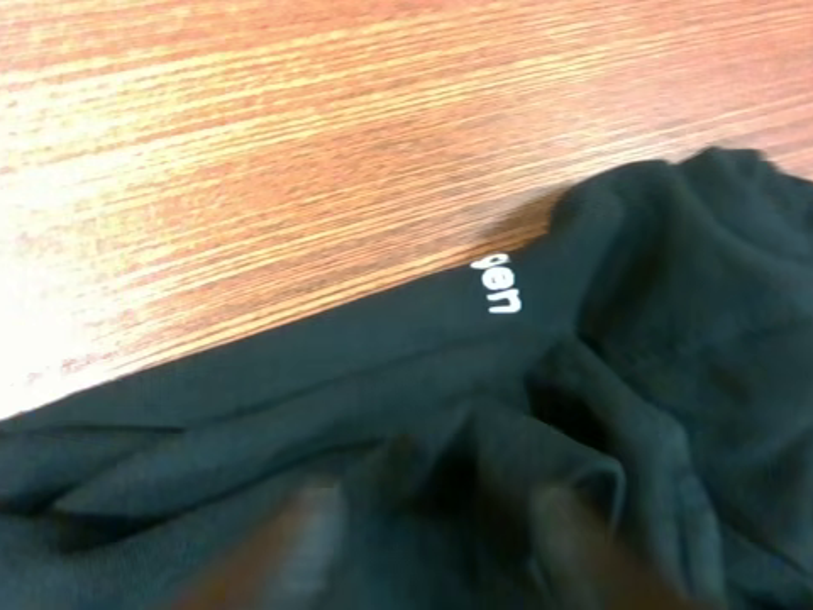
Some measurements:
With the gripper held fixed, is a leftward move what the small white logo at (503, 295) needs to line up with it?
Yep.

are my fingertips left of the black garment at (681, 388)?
Yep.

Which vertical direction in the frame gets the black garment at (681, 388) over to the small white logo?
Up.

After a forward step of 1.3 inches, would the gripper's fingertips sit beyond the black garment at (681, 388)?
Nope.

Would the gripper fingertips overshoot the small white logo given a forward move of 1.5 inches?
Nope.

